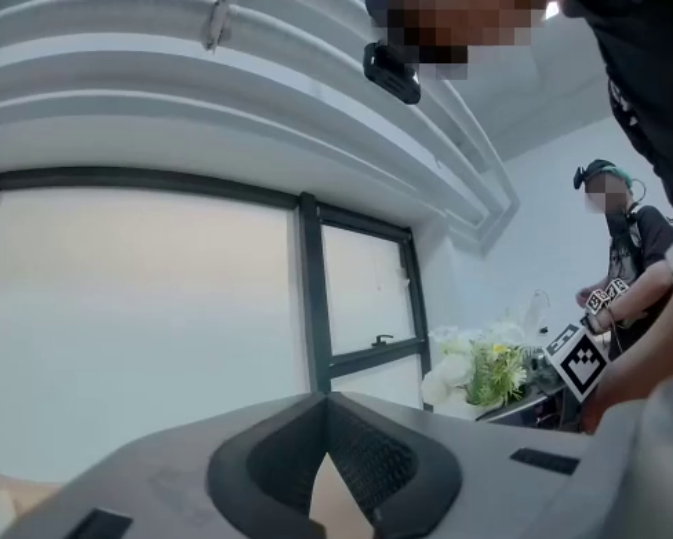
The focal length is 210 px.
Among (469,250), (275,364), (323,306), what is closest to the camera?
(275,364)

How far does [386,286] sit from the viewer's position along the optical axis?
4.409 ft

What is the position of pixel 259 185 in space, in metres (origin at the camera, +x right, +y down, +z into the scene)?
(-0.363, -0.414, 0.946)

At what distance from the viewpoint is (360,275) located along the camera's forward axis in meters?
1.224

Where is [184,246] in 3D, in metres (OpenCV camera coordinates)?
(-0.607, -0.107, 0.718)

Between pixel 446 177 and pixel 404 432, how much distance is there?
171.6 cm

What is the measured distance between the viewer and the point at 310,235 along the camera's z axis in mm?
1023

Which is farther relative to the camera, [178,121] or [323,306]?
[323,306]

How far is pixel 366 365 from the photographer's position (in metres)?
1.046

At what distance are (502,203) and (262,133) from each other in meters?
2.173

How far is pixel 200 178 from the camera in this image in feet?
2.569

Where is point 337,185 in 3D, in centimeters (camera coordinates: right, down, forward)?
(0.7, -42.6, 103.0)

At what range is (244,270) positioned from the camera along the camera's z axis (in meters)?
0.851

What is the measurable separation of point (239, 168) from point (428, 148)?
97.8 cm

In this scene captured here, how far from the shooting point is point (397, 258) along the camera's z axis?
148.9cm

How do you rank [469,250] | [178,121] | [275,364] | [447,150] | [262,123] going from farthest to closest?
[469,250] → [447,150] → [275,364] → [262,123] → [178,121]

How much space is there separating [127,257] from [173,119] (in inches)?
20.47

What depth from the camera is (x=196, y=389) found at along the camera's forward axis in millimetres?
606

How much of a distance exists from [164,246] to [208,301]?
0.941 ft

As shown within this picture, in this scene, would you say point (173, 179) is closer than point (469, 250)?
Yes

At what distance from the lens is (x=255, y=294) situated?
855 millimetres

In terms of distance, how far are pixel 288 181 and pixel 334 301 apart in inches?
25.09

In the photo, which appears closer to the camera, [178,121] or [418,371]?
[178,121]
